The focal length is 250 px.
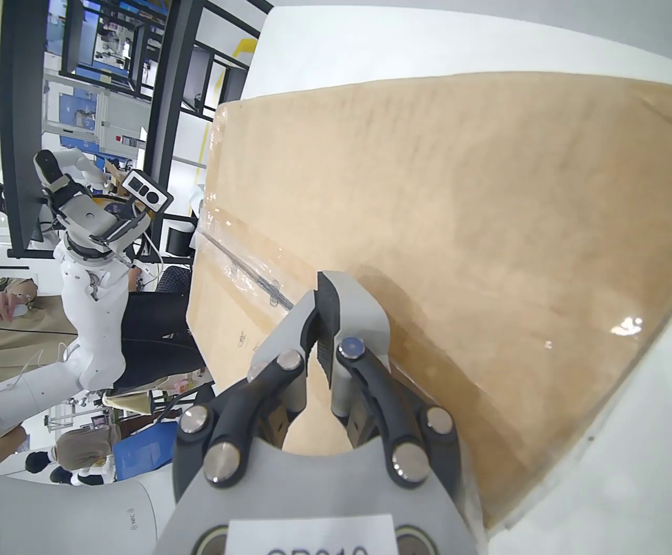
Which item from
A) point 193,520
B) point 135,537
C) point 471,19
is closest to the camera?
point 193,520

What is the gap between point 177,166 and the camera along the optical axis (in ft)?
7.548

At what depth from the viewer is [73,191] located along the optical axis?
0.293 metres

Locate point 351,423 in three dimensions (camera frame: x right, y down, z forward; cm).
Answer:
(0.8, 4.9, 8.5)

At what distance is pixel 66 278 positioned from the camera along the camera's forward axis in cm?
39.5

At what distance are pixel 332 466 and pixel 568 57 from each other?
0.945ft

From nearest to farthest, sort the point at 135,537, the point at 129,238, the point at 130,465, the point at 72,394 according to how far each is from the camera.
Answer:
the point at 129,238, the point at 135,537, the point at 72,394, the point at 130,465

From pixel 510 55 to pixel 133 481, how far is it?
2.846ft

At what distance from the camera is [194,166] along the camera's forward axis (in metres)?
2.248

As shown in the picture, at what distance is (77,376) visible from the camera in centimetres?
50.6

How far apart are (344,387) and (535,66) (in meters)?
0.270

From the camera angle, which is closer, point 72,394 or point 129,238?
point 129,238

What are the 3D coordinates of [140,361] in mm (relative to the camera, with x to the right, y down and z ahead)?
(-631, 279, 829)

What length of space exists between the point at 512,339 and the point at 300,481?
3.28 inches

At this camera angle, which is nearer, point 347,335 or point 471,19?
point 347,335

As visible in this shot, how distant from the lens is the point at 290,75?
39.9cm

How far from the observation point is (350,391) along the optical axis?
0.256 feet

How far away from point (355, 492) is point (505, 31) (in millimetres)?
325

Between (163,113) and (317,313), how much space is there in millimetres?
867

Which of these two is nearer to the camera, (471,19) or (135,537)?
(471,19)

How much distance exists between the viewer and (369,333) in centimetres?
8.8

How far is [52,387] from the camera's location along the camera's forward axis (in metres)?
0.474

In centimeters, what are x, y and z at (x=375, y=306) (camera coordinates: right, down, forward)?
(1.7, 1.1, 9.3)
